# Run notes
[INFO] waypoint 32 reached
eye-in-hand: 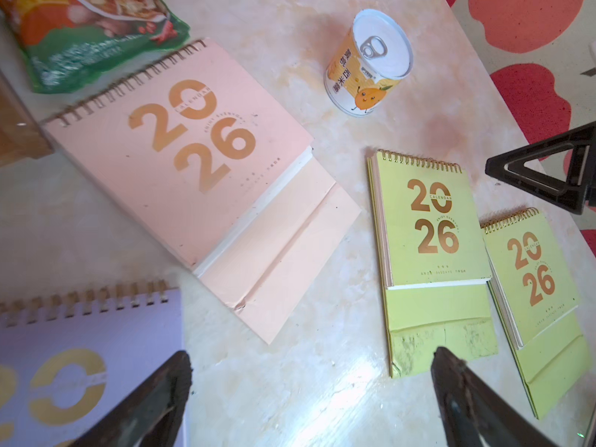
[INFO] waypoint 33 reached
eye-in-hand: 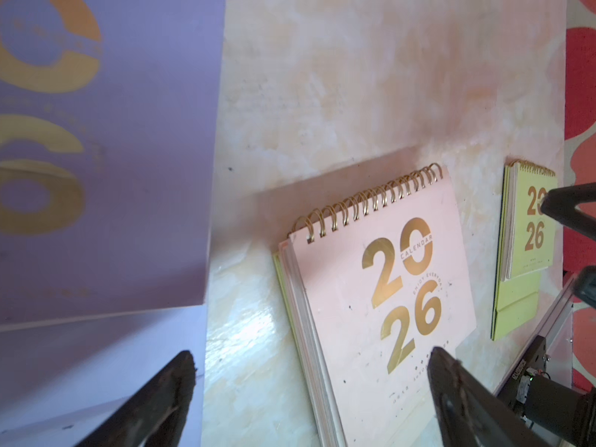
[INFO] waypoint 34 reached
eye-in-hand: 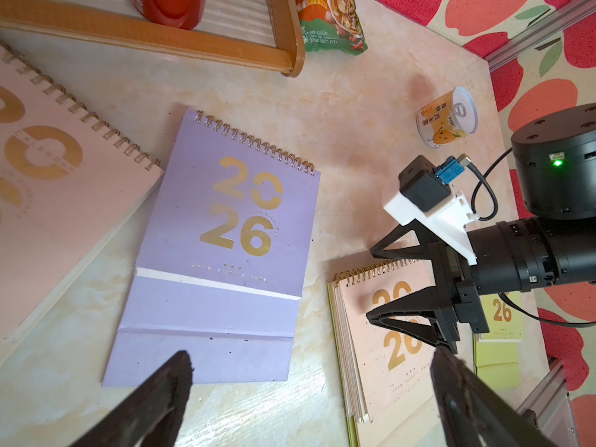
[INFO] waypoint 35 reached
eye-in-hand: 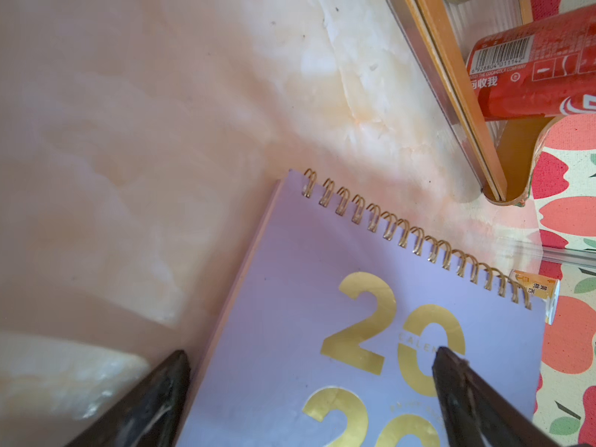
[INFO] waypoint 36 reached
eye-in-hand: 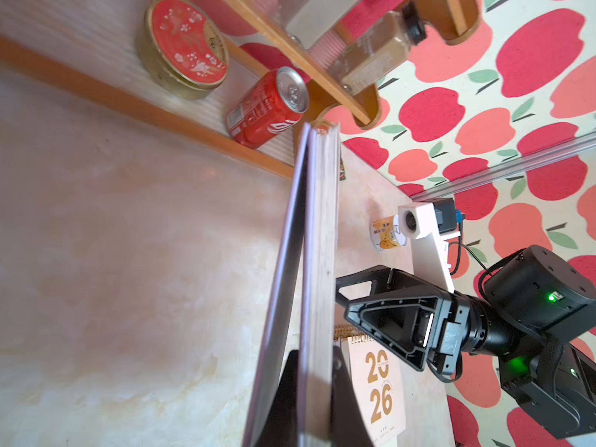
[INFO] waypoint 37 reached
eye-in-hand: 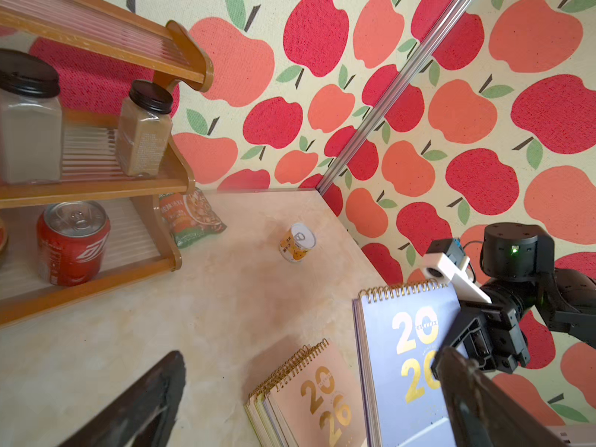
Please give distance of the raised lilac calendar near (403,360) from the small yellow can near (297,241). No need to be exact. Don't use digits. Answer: Fifteen inches.
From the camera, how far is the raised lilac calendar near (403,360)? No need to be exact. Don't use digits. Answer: Ten inches.
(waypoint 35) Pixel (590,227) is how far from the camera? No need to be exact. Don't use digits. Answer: Twenty-two inches.
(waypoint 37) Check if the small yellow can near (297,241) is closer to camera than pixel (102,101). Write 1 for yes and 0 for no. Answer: 0
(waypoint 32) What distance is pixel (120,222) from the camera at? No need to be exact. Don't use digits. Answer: Eight inches.
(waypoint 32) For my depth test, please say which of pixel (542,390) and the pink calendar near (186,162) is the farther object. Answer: Pixel (542,390).
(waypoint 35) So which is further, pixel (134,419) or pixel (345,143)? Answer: Pixel (345,143).
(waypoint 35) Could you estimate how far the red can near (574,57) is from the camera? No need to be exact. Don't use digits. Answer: Six inches.
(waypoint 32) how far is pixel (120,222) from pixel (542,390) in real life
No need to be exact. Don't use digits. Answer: Nineteen inches.
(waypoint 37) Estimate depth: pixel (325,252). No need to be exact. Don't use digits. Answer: Twenty-nine inches.
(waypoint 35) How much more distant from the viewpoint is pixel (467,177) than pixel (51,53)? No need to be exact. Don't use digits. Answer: Eight inches.
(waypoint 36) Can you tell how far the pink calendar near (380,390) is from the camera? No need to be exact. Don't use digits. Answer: Fourteen inches.
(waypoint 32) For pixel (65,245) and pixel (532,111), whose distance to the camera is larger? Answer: Pixel (532,111).
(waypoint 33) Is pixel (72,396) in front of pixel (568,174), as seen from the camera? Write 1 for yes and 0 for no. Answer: 1
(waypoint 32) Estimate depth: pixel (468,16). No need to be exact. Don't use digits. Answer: Eighteen inches.
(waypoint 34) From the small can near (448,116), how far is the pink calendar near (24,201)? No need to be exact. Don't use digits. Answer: Nineteen inches.
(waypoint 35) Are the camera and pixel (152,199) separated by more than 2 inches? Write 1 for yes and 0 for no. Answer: 1
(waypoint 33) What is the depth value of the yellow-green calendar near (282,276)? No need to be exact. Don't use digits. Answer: Six inches.
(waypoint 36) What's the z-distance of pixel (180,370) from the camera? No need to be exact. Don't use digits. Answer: Ten inches.
